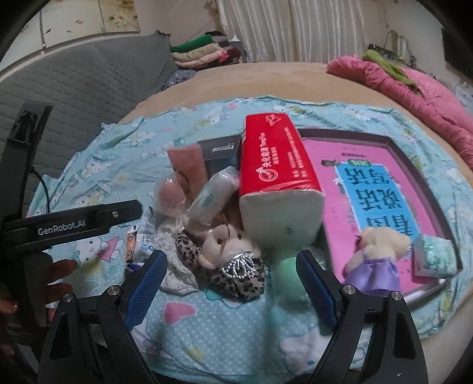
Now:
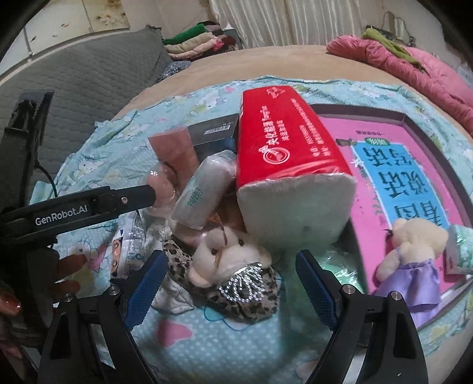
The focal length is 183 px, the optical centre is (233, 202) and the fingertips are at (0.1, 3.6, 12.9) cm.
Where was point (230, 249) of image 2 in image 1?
[232, 240]
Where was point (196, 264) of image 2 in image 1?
[205, 250]
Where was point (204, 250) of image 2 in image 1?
[212, 240]
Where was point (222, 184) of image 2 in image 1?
[228, 193]
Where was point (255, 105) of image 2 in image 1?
[255, 131]
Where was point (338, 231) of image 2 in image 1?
[314, 233]
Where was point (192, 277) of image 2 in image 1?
[202, 259]
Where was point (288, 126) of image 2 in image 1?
[280, 152]
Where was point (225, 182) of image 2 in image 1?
[230, 192]
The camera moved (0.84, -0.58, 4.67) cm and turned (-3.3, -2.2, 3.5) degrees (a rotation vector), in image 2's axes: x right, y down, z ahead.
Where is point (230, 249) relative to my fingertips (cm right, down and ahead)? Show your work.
Same point in image 1: (232, 240)
Lens distortion: small
With the camera's turn undone = (232, 240) rotated by (3.3, 2.2, -3.5) degrees = (241, 229)
Disparity in y = 229 - 249 = -20 px
Pixels from centre = 229 - 202 = 27 px
Depth = (focal length × move down - pixels from centre × move ahead) / disparity = (183 × (-0.58) - 27 × 4.67) / (-20) = (-106.14 - 126.09) / (-20) = -232.23 / (-20) = 11.6 cm
Right of the camera = (x - centre x) × depth / focal length = (230 - 233) × 11.6 / 183 = -0.2 cm
Down from the camera = (y - centre y) × depth / focal length = (249 - 202) × 11.6 / 183 = 3.0 cm
From the fingertips = (right, down, depth) - fingertips = (-0.2, 3.0, 11.6) - (0.1, 3.6, 12.9) = (-0.3, -0.6, -1.3) cm
If I closed now, would that point be between the fingertips? yes
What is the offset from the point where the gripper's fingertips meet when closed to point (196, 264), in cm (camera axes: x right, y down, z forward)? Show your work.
Same point in image 1: (205, 250)
Lens distortion: small
With the camera's turn undone = (205, 250) rotated by (3.3, 2.2, -3.5) degrees = (215, 240)
Disparity in y = 240 - 264 = -24 px
Pixels from centre = 240 - 202 = 38 px
Depth = (focal length × move down - pixels from centre × move ahead) / disparity = (183 × (-0.58) - 38 × 4.67) / (-24) = (-106.14 - 177.46) / (-24) = -283.6 / (-24) = 11.8 cm
Right of the camera ≈ -2.5 cm
Down from the camera ≈ 4.3 cm
From the fingertips = (right, down, depth) - fingertips = (-2.5, 4.3, 11.8) - (0.1, 3.6, 12.9) = (-2.6, 0.7, -1.1) cm
If I closed now, would that point be between the fingertips? maybe
